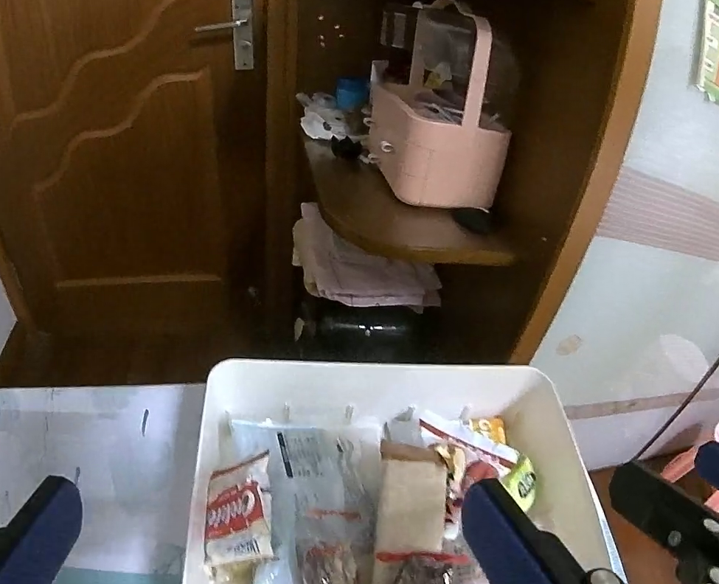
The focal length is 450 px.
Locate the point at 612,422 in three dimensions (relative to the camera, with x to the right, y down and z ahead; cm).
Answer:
(67.5, 30.4, 101.7)

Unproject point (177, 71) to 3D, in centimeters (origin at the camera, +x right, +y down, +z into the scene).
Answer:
(-39.2, -53.3, 91.3)

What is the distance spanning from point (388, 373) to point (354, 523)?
13.6cm

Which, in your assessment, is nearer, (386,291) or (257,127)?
(386,291)

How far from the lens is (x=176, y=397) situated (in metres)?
0.425

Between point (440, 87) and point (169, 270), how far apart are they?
922 mm

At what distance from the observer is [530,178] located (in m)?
0.646

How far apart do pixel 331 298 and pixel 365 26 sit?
0.631m

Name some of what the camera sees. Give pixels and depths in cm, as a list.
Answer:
- pale table (93, 488): 32.9 cm

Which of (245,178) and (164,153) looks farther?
(245,178)

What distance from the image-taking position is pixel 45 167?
37.82 inches

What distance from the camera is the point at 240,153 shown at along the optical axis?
1.088 m

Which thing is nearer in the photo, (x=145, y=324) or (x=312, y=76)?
(x=312, y=76)

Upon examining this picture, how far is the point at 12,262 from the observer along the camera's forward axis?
3.586 ft

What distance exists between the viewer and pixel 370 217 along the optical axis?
68.1cm

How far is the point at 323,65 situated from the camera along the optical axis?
96.6 cm

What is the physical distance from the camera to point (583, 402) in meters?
0.915

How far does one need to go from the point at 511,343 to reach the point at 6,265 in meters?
1.372
